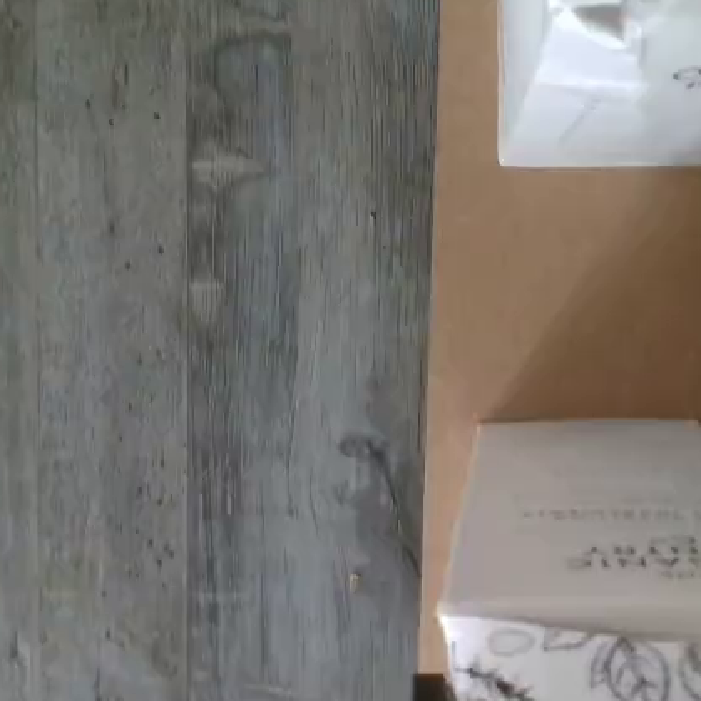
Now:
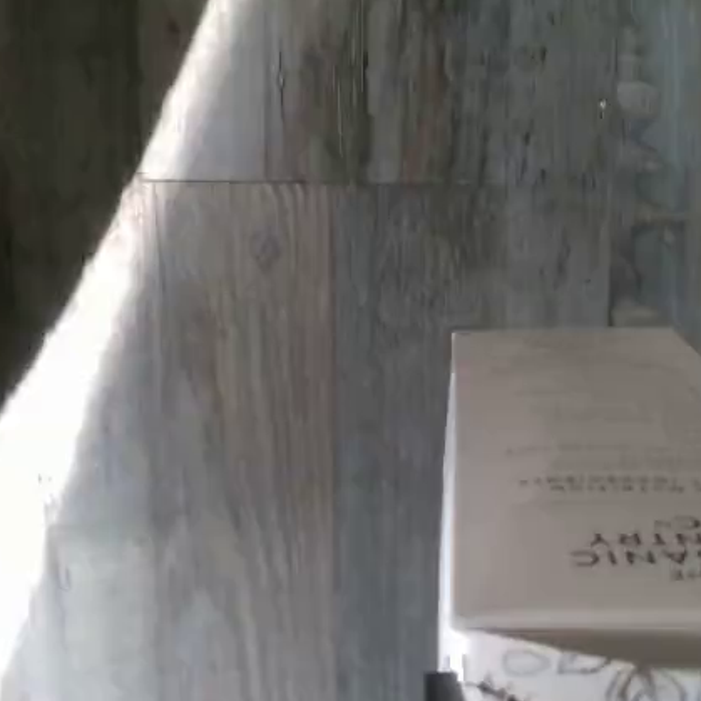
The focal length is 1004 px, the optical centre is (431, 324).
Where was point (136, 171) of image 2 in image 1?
out of view
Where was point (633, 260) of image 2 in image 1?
[218, 87]
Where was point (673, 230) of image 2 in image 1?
[274, 45]
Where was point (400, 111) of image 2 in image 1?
out of view
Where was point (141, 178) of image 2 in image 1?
out of view
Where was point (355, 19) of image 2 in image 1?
out of view
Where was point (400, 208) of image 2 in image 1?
out of view
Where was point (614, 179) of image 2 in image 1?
out of view
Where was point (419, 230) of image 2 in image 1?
out of view
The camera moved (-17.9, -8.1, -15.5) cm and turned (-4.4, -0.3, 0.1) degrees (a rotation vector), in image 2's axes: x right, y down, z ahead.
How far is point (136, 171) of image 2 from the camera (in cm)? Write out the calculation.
In image 1: out of view, so can't triangulate
Depth by eye ≈ 51.3 cm
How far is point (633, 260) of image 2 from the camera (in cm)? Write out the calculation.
In image 1: (218, 87)
Lens distortion: small
Corrected for the turn = (218, 87) rotated by (4.4, 0.3, -0.1) degrees = (218, 5)
Shift in x = 218 - 633 = -415 px
Pixels from centre = 218 - 431 = -213 px
Depth = (focal length * move right - pixels from centre * move ahead) / shift = (1004 * (-17.9) - (-213) * (-15.5)) / (-415) = (-17971.6 - 3301.5) / (-415) = -21273.1 / (-415) = 51.3 cm
